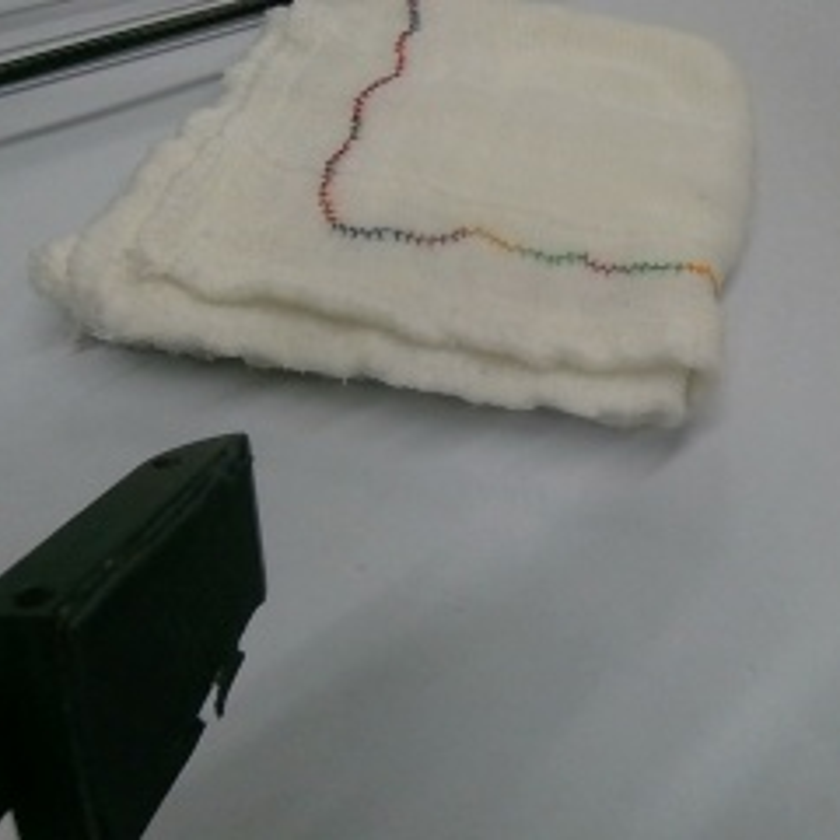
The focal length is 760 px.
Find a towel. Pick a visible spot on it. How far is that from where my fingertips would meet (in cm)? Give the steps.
Where the fingertips would meet: at (584, 463), depth ≈ 11.2 cm
Towel: at (439, 218), depth ≈ 16.6 cm
Ahead = object depth - fingertip depth = 16.6 - 11.2 = 5.4 cm
Right of the fingertips ≈ -2.7 cm
Down from the fingertips ≈ -5.0 cm
Straight-line distance = √(ahead² + right² + down²) = √(5.4² + (-2.7)² + (-5.0)²) = 7.8 cm
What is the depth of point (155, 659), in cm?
6.7
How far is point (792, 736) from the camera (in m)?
0.125
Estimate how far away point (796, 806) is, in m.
0.119
